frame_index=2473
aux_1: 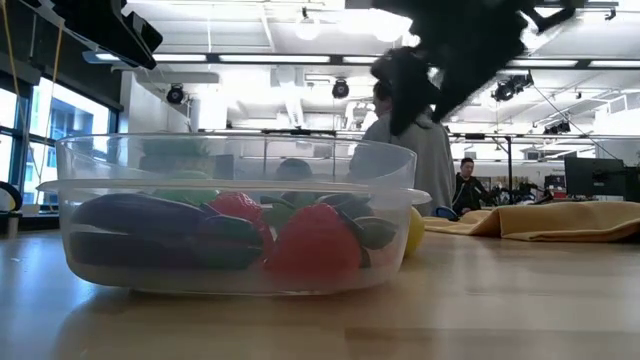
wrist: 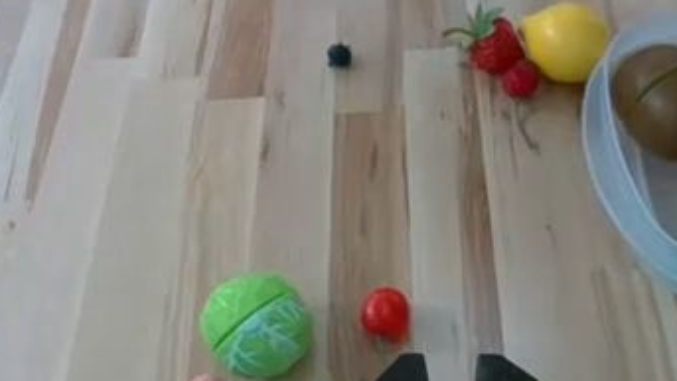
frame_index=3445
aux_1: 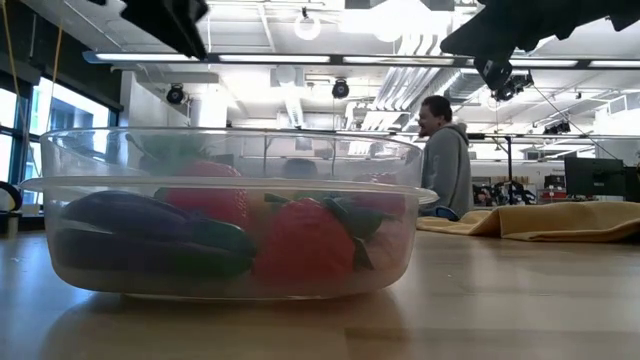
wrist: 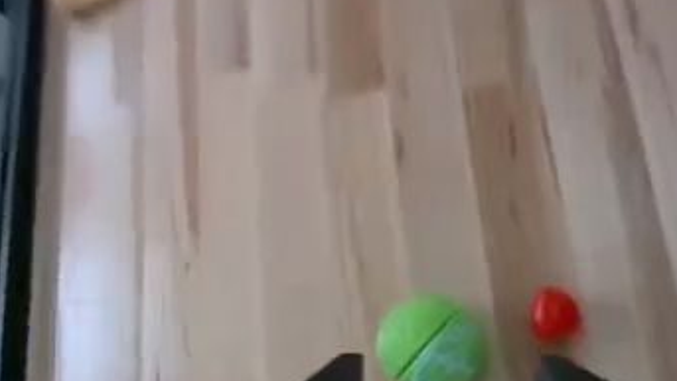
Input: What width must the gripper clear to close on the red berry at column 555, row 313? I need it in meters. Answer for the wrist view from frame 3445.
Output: 0.022
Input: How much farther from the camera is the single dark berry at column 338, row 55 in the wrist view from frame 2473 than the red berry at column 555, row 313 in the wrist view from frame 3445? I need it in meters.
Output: 0.098
